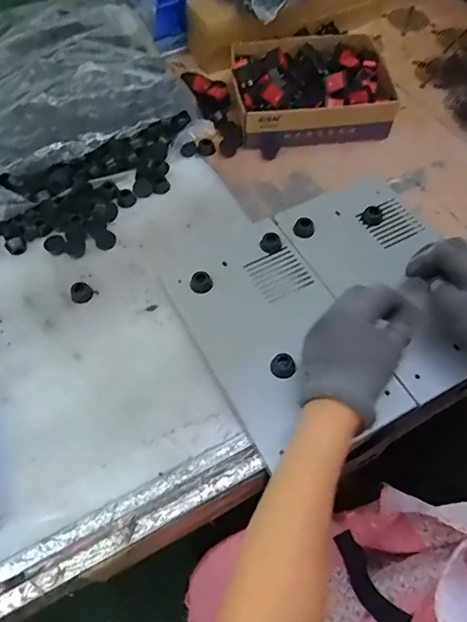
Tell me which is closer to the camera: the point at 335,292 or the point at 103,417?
the point at 103,417

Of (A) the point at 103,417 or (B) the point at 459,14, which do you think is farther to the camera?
(B) the point at 459,14

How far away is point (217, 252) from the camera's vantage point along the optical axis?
1.830 ft

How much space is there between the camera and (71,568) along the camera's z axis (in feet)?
1.337

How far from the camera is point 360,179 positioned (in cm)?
63.1

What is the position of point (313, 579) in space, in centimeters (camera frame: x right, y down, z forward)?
(5.5, 18.4, 32.8)

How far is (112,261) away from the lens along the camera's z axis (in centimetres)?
56.8

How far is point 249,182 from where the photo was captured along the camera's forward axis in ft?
2.036

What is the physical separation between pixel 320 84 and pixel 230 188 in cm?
19.5

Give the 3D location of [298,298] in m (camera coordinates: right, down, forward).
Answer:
(0.071, -0.014, 0.522)

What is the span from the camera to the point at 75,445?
0.464 metres

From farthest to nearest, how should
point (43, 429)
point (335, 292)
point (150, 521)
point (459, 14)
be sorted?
point (459, 14)
point (335, 292)
point (43, 429)
point (150, 521)

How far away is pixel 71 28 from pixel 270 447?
2.050ft

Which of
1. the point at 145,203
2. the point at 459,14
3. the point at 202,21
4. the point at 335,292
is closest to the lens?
the point at 335,292

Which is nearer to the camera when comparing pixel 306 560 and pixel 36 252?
pixel 306 560

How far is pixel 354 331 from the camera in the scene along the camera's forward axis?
0.398 meters

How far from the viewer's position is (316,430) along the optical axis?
0.399m

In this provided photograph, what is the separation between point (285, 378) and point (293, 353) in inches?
1.11

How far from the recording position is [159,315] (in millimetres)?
529

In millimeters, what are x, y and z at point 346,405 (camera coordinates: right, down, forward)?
(88, 74, 372)

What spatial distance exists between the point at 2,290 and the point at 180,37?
50.6 centimetres

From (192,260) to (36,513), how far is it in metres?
0.300

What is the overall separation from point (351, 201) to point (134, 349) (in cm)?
32.0
